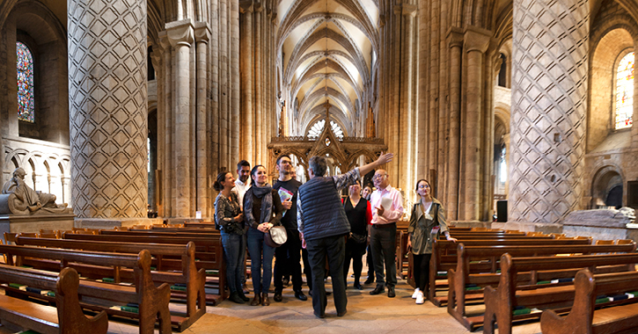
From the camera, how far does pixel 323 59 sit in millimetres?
41062

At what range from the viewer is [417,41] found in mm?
19422

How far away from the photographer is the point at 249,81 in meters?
17.7

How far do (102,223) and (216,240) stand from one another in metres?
3.13

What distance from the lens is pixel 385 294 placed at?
439 centimetres

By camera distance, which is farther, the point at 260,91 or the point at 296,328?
the point at 260,91

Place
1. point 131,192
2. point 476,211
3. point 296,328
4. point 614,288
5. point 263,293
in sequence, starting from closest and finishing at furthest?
point 614,288 < point 296,328 < point 263,293 < point 131,192 < point 476,211

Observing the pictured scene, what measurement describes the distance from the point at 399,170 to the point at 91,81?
15323 mm

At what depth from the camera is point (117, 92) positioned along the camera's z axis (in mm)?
6082

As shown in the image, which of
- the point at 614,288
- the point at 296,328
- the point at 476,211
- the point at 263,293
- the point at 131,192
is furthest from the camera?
the point at 476,211

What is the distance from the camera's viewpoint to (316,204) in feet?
11.3

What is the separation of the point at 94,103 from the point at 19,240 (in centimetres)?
289

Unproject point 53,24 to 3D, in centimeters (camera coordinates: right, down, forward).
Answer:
(-1251, -673, 1633)

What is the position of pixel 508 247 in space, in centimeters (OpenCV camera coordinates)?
(193, 82, 354)

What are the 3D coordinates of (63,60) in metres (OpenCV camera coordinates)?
(-12.30, -5.15, 16.72)

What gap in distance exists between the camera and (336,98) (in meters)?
52.4

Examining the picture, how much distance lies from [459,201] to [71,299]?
10.6 metres

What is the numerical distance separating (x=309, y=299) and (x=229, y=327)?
1294mm

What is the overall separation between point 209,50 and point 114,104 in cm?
627

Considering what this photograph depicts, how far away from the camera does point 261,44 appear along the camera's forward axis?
64.2ft

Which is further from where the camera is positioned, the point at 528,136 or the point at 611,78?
the point at 611,78

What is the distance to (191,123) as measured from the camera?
35.8ft

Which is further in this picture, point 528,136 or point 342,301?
point 528,136
